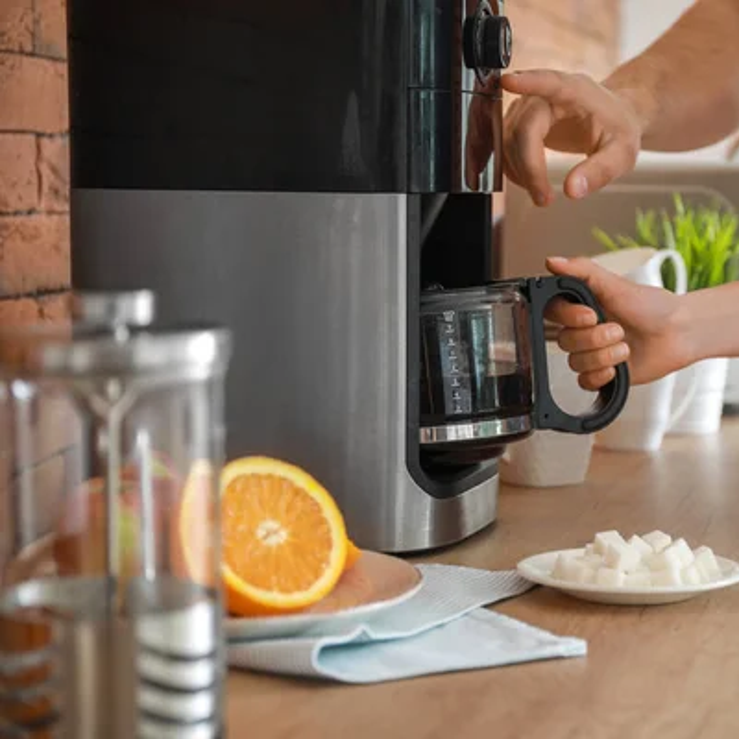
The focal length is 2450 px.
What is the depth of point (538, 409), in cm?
169.7
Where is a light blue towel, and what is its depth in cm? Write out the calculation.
Position in the image: (416, 636)
Edge pixels: (231, 662), (579, 640)
Size in pixels = sqrt((579 - 231)**2 + (662 - 640)**2) = 349 px
True size ~ 20.3 cm
Distance from the camera = focal length * true size / size in pixels = 2450 * 20.3 / 349 = 142.5 cm
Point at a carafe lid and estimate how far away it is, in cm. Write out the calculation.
Position in the image: (470, 296)
Edge pixels: (420, 300), (520, 292)
Size in pixels = sqrt((520 - 420)**2 + (300 - 292)**2) = 100 px
True size ~ 6.8 cm
Distance from the camera = focal length * true size / size in pixels = 2450 * 6.8 / 100 = 166.6 cm
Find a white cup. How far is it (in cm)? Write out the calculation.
Position in the image: (654, 394)
Edge pixels: (643, 449), (647, 248)
Size in pixels = sqrt((647 - 643)**2 + (449 - 248)**2) = 201 px
True size ~ 18.0 cm
Distance from the camera = focal length * true size / size in pixels = 2450 * 18.0 / 201 = 219.4 cm
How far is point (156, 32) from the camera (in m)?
1.607
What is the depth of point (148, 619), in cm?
111.9
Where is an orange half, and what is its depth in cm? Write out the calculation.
Position in the image: (278, 538)
Edge pixels: (263, 457), (290, 612)
Size in pixels = sqrt((290 - 263)**2 + (612 - 457)**2) = 157 px
True size ~ 9.2 cm
Distance from the camera = focal length * true size / size in pixels = 2450 * 9.2 / 157 = 143.6 cm
